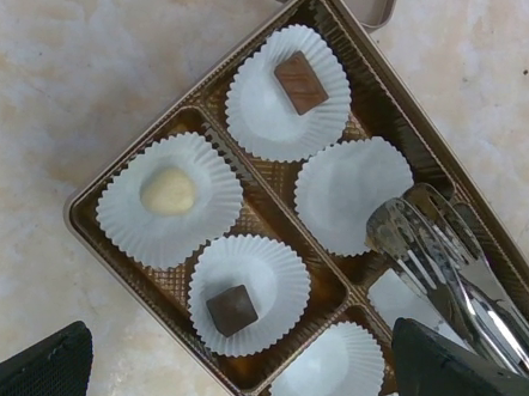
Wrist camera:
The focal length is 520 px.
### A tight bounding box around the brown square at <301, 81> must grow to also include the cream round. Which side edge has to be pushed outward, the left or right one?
left

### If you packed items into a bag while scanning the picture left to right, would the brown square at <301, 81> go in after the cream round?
yes

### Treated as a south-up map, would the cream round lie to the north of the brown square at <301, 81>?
yes

